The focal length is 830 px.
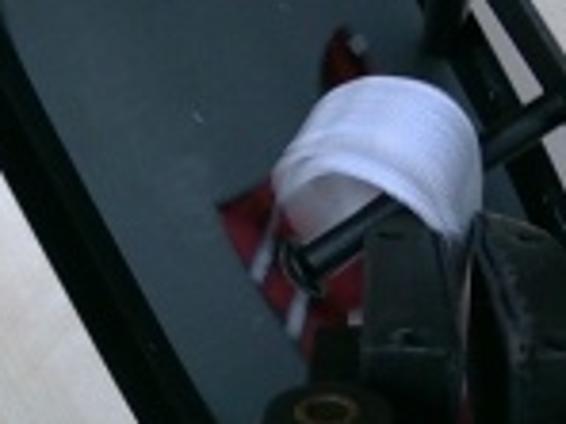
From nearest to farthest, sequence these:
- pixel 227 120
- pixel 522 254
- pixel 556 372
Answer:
1. pixel 556 372
2. pixel 522 254
3. pixel 227 120

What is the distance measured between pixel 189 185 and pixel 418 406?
22.0 cm

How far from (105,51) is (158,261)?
0.07 meters

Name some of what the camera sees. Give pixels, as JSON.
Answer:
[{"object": "black peg", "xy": [518, 124]}, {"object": "white strap", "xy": [384, 150]}]

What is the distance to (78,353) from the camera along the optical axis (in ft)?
0.99

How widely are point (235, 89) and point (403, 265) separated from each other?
200mm

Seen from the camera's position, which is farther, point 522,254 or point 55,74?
point 55,74

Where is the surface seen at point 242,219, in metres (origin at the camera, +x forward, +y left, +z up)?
(0.288, 0.013, -0.003)

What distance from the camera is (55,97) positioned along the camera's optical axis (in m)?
0.30

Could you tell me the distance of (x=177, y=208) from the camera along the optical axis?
291 millimetres

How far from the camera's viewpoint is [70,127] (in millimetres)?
296

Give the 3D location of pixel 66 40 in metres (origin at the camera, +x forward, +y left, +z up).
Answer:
(0.294, 0.073, 0.059)

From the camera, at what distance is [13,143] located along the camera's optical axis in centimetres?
29.9

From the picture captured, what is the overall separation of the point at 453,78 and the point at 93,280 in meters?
0.14

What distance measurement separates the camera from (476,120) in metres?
0.28

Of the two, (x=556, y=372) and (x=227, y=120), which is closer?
(x=556, y=372)

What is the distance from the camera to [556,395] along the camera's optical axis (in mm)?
72

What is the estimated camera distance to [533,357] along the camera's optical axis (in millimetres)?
73
